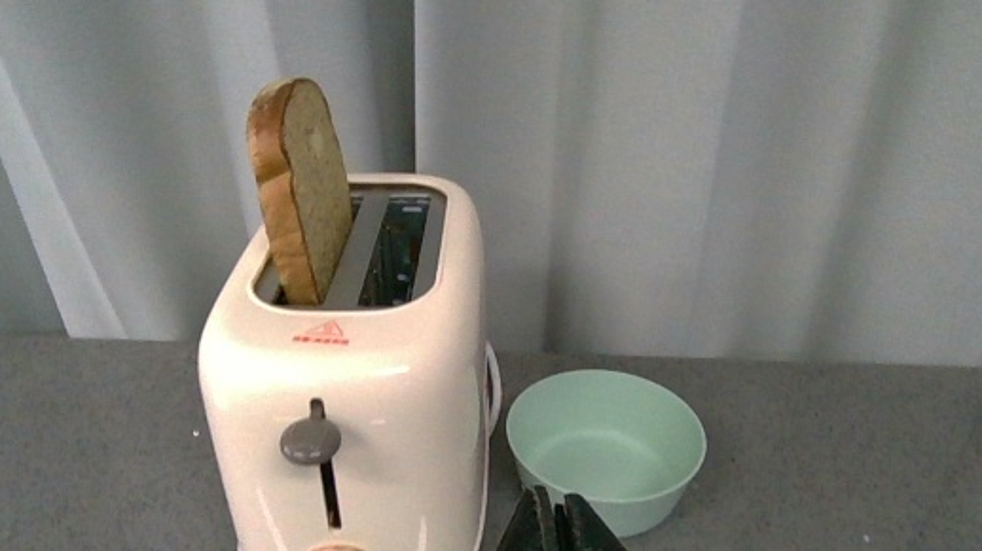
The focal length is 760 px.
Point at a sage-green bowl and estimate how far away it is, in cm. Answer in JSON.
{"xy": [613, 438], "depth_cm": 51.8}
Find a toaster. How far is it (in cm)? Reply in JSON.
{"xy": [355, 406], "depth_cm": 31.3}
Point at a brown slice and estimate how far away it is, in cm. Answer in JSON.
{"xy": [296, 158], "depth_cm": 35.7}
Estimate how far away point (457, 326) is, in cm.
34.0
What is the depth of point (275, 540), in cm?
36.4
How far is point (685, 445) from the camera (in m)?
0.468
